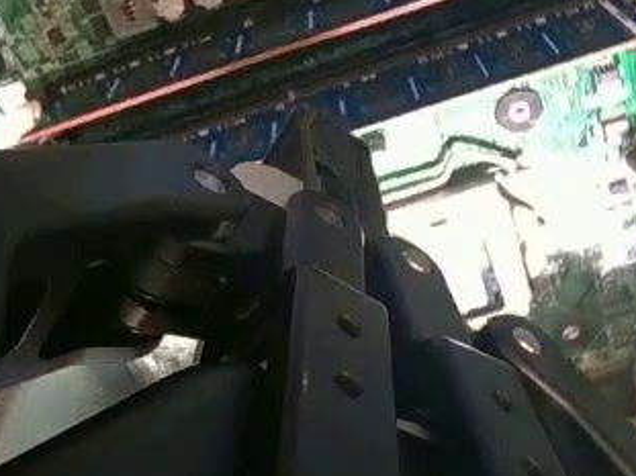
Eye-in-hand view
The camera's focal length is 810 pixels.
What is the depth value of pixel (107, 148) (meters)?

The camera is 0.102 meters from pixel (107, 148).

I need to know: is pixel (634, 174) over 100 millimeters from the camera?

yes

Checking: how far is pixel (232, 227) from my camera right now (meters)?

About 0.111 meters.

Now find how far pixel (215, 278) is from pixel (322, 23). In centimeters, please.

It's about 7.5 centimeters.

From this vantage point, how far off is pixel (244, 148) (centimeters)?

Roughly 18.7 centimeters.

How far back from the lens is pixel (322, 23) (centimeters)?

Depth: 16.3 centimeters.

